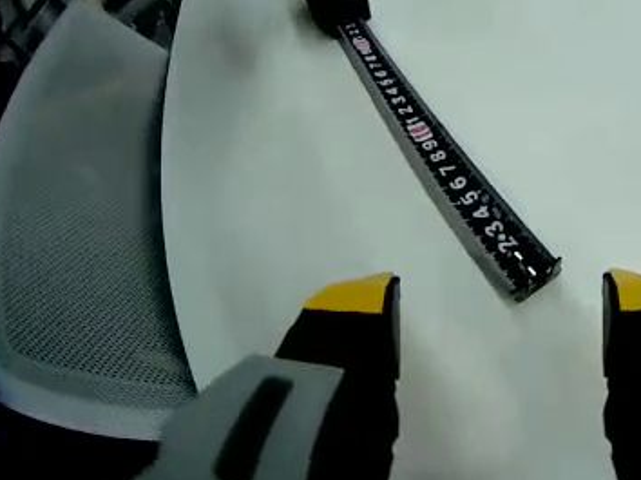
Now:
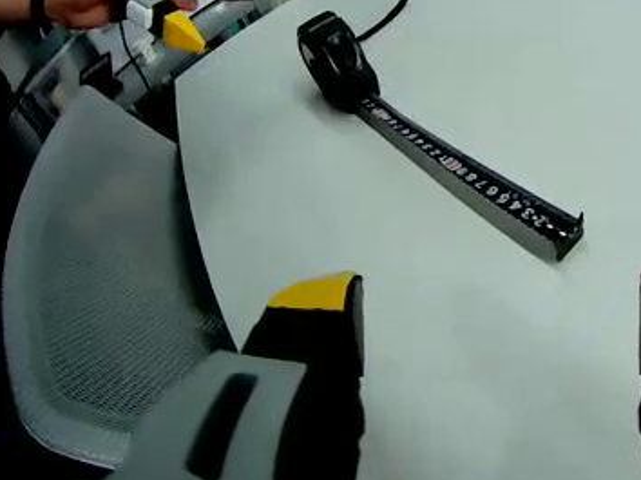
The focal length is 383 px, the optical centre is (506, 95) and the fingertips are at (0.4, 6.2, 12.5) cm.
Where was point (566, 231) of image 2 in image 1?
[537, 269]
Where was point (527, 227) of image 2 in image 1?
[488, 251]
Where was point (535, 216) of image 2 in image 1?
[502, 235]
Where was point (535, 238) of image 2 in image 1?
[494, 270]
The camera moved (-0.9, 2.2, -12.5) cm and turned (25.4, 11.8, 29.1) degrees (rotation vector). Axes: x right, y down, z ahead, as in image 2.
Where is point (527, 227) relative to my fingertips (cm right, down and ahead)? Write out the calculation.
Match in image 1: (488, 251)
Lens distortion: small
Without the rotation = (488, 251) rotated by (-25.4, -11.8, -29.1) degrees = (552, 515)
Shift in y = 515 - 227 = 288 px
Pixels from centre = 515 - 95 = 420 px
Depth = (focal length * move down - pixels from centre * move ahead) / shift = (383 * 2.2 - 420 * (-12.5)) / 288 = (842.6 - (-5250)) / 288 = 6092.6 / 288 = 21.2 cm
Right of the camera: about 1.2 cm
Down from the camera: about 7.6 cm
From the fingertips = (right, down, depth) - fingertips = (1.2, 7.6, 21.2) - (0.4, 6.2, 12.5) = (0.8, 1.4, 8.7) cm
Would closing now pinch that exact spot? no
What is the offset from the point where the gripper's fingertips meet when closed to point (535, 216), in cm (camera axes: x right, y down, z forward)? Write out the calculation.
Match in image 1: (502, 235)
Lens distortion: small
Without the rotation = (502, 235) rotated by (-25.4, -11.8, -29.1) degrees = (555, 476)
Shift in y = 476 - 216 = 260 px
Pixels from centre = 476 - 95 = 381 px
Depth = (focal length * move down - pixels from centre * move ahead) / shift = (383 * 2.2 - 381 * (-12.5)) / 260 = (842.6 - (-4762.5)) / 260 = 5605.1 / 260 = 21.6 cm
Right of the camera: about 1.7 cm
Down from the camera: about 7.0 cm
From the fingertips = (right, down, depth) - fingertips = (1.7, 7.0, 21.6) - (0.4, 6.2, 12.5) = (1.3, 0.8, 9.1) cm
Would closing now pinch that exact spot? no
